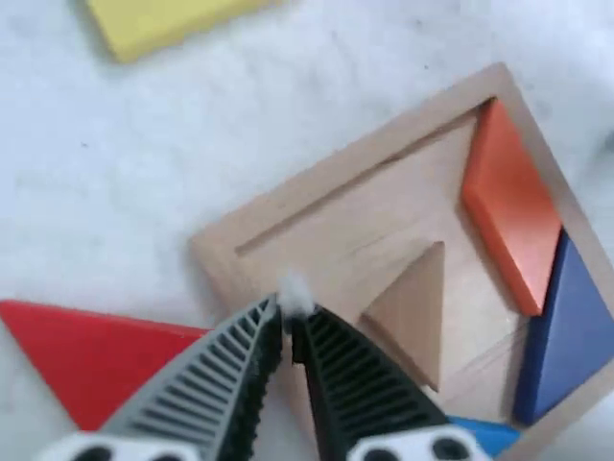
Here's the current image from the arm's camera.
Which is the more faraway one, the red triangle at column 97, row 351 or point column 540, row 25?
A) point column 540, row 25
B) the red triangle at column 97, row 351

A)

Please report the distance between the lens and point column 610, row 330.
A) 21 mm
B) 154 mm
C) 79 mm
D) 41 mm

B)

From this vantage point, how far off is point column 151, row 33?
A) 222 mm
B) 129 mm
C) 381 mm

B)

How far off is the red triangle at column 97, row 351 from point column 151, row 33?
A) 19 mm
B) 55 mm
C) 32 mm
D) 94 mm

D)

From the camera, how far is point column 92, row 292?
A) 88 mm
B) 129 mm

B)

